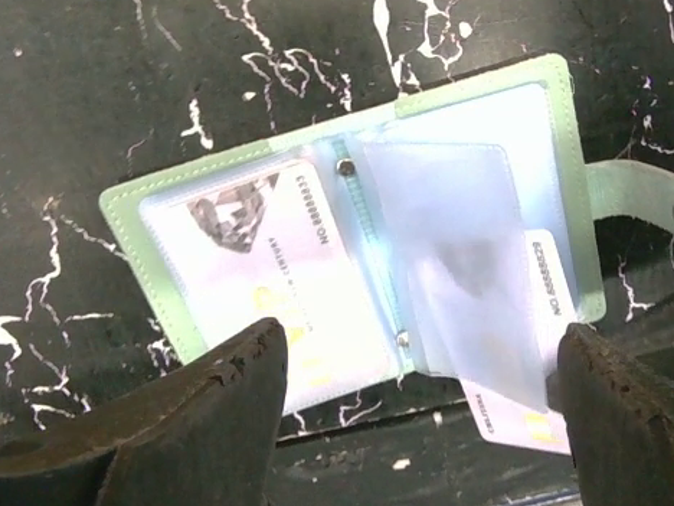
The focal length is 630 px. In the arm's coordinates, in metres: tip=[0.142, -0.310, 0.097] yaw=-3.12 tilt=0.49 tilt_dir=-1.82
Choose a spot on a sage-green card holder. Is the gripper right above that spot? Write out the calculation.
Sage-green card holder: at (344, 227)
Going straight down, the gripper lands at: (392, 228)
Gap right in the image ≈ -0.016 m
Gap up in the image ≈ 0.001 m
Image right, in the arm's axes = (cos(yaw), sin(yaw)) = (cos(-3.12), sin(-3.12)) = (-1.000, -0.022)
Image up, in the arm's axes = (-sin(yaw), cos(yaw)) = (0.022, -1.000)
Move = gap right × image right + gap up × image up = -0.016 × (-1.000, -0.022) + 0.001 × (0.022, -1.000) = (0.016, -0.001) m
Goal = tip + move = (0.142, -0.310) + (0.016, -0.001) = (0.158, -0.311) m
Distance to move = √(0.016² + (-0.001)²) = 0.016 m
Lined up (within 0.02 m)? 0.016 < 0.02, so yes
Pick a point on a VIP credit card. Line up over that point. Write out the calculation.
VIP credit card: at (248, 232)
Going straight down, the gripper lands at: (392, 228)
Gap right in the image ≈ -0.048 m
Gap up in the image ≈ 0.002 m
Image right, in the arm's axes = (cos(yaw), sin(yaw)) = (cos(-3.12), sin(-3.12)) = (-1.000, -0.022)
Image up, in the arm's axes = (-sin(yaw), cos(yaw)) = (0.022, -1.000)
Move = gap right × image right + gap up × image up = -0.048 × (-1.000, -0.022) + 0.002 × (0.022, -1.000) = (0.048, -0.001) m
Goal = tip + move = (0.142, -0.310) + (0.048, -0.001) = (0.190, -0.311) m
Distance to move = √(0.048² + (-0.001)²) = 0.048 m
Lined up already (within 0.02 m)? 0.048 ≥ 0.02, so no
